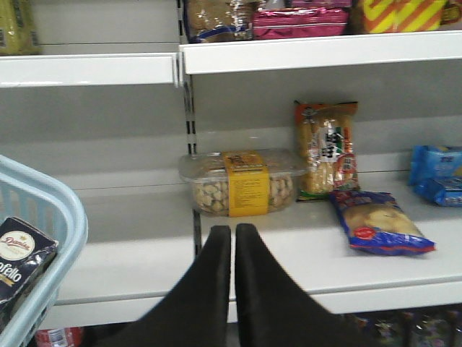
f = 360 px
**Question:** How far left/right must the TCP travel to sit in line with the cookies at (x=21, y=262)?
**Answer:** Left by 146 mm

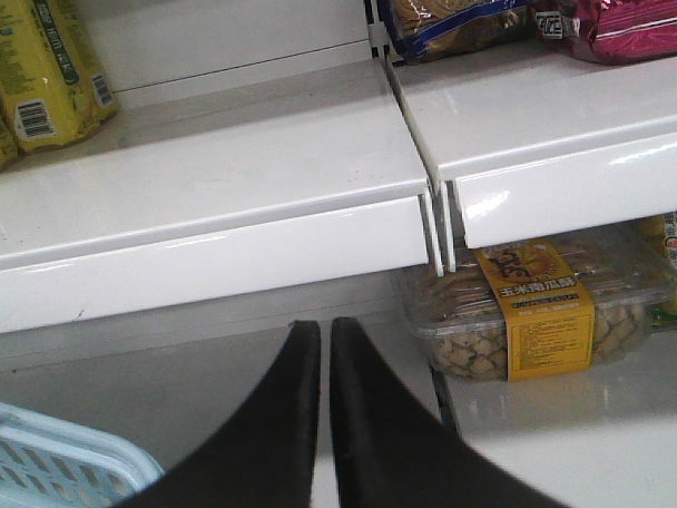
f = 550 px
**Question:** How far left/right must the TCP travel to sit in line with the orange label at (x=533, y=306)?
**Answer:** Right by 183 mm

